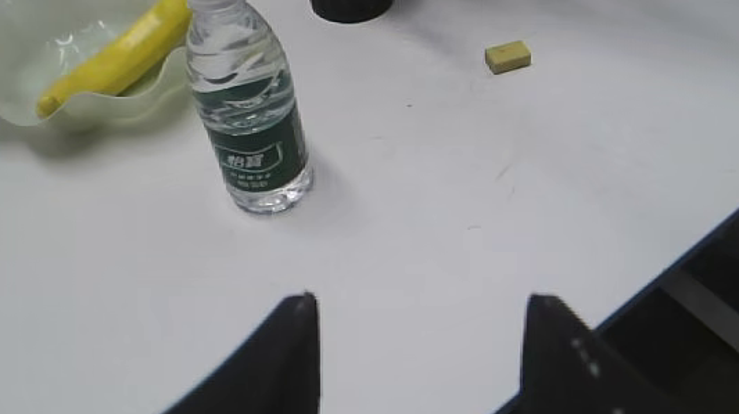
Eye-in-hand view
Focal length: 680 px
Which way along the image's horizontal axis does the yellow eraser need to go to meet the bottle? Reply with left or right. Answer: Left
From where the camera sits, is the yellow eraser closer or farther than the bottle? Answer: Farther
